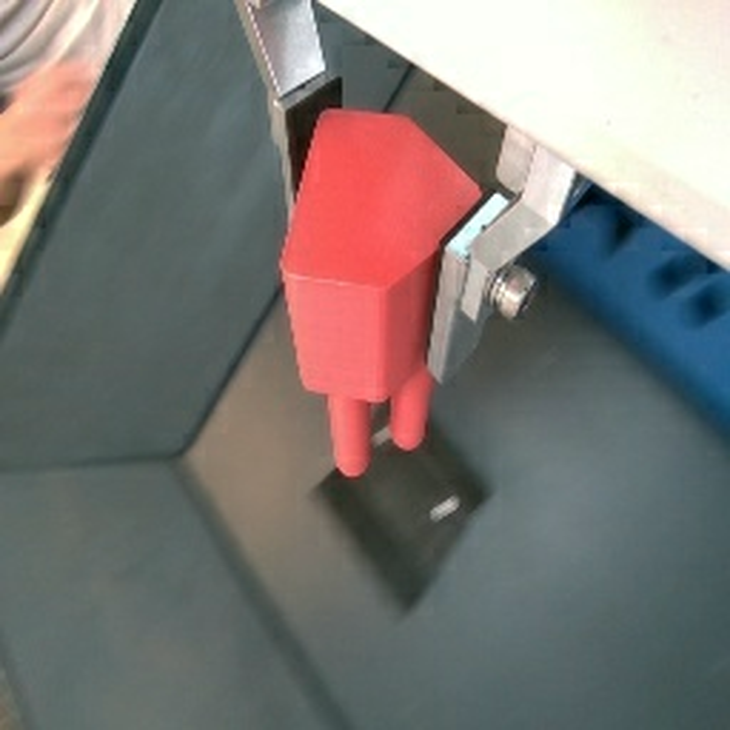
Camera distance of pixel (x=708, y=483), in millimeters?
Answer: Approximately 338 millimeters.
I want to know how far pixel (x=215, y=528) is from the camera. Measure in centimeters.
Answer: Pixel (x=215, y=528) sits about 49.6 centimeters away.
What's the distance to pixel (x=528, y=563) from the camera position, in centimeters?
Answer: Around 38.0 centimeters.
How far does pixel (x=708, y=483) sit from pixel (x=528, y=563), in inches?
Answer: Around 5.6 inches, point to point.
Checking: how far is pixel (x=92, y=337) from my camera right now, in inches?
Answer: 18.3 inches, roughly.
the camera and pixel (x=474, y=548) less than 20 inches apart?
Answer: yes
